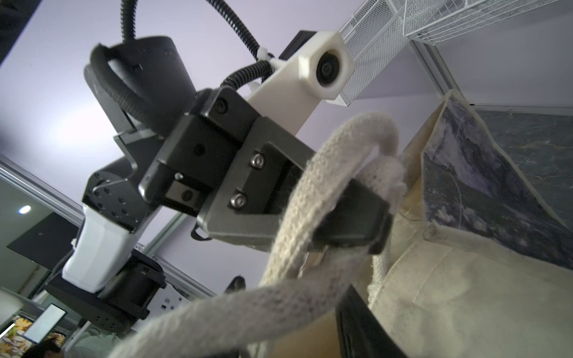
How far into the scene is the spot at pixel column 524, row 84, counting from the camera?
A: 0.198 meters B: 0.428 meters
-> B
Give the depth of the spot at pixel column 480, row 71 relative to the camera.
A: 0.746 meters B: 1.143 meters C: 1.751 meters D: 0.487 meters
-> D
Measure how far the spot at pixel column 480, row 71 and the spot at pixel column 328, row 69 are from each other.
A: 1.248 meters B: 0.584 meters
-> B
please estimate depth for the spot at pixel column 102, row 212
A: 0.326 meters B: 0.191 meters C: 0.555 meters
-> B
how far away is the spot at pixel column 489, row 53 from the camera in this shot
A: 0.440 meters B: 0.275 meters C: 0.703 meters D: 1.124 meters
-> A
depth from camera for the spot at pixel column 98, row 251
A: 0.225 meters B: 0.404 meters
-> A
Please give distance of the spot at pixel column 489, row 53 from the spot at pixel column 98, row 251.
A: 0.376 meters B: 0.762 meters
-> B
With the spot at pixel column 328, row 69 as zero, what's the depth of the spot at pixel column 160, row 284?
A: 0.366 meters B: 0.105 meters C: 0.056 meters D: 0.196 meters
-> D
